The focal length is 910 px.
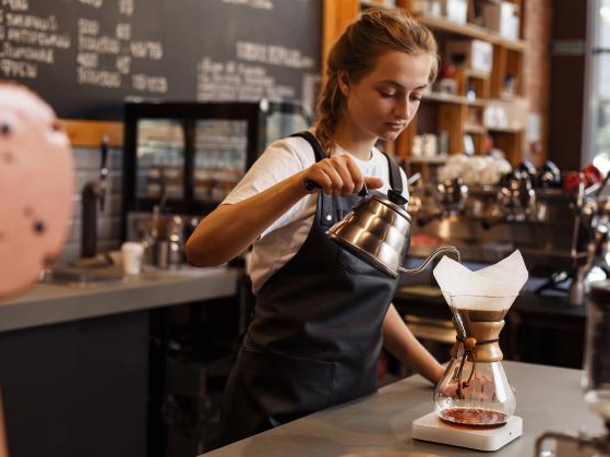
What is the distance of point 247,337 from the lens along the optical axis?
2020 mm

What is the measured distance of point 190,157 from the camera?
154 inches

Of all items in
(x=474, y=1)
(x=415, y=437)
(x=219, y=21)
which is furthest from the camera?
(x=474, y=1)

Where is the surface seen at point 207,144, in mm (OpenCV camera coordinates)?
(-410, -355, 3854)

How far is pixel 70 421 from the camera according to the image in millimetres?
3036

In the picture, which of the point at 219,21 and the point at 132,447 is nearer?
the point at 132,447

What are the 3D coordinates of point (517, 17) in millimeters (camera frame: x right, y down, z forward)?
(1952, -1932, 8335)

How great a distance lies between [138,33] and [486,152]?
4.04 m

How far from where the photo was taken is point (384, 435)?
160cm

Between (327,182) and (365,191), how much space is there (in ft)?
0.80

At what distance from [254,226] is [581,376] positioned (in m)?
0.92

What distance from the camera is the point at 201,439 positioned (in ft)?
11.7

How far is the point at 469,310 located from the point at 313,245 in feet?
1.60

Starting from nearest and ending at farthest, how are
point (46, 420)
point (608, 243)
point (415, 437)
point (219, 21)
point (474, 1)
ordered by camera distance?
point (415, 437) → point (46, 420) → point (608, 243) → point (219, 21) → point (474, 1)

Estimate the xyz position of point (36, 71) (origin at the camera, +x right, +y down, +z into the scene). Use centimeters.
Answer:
(-109, -64, 371)

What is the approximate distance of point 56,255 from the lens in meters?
0.69

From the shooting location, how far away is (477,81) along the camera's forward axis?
7669 mm

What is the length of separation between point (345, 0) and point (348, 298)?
4.01 m

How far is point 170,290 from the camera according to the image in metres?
3.38

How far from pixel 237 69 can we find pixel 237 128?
1.15 m

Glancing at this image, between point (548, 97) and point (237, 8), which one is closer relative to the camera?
point (237, 8)

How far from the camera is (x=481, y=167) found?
3.65 meters

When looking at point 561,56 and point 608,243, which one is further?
point 561,56
